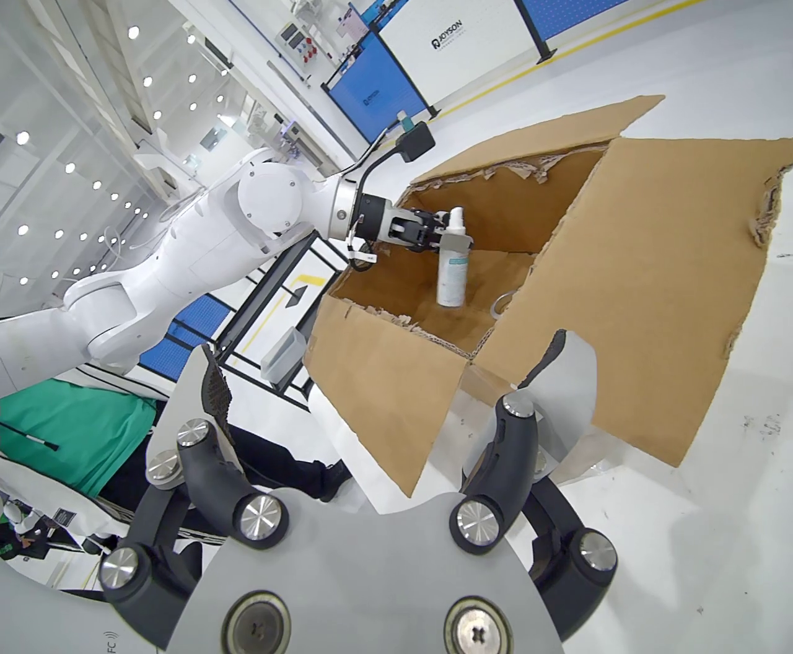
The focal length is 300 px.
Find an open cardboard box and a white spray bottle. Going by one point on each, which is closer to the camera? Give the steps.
Open cardboard box: pixel (644, 265), depth ~ 17.4 cm
White spray bottle: pixel (451, 262), depth ~ 38.4 cm
Comparison: 17.4 < 38.4
Closer: open cardboard box
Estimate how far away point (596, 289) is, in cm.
18.5
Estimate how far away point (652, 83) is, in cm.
131.2
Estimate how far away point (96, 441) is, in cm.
63.0
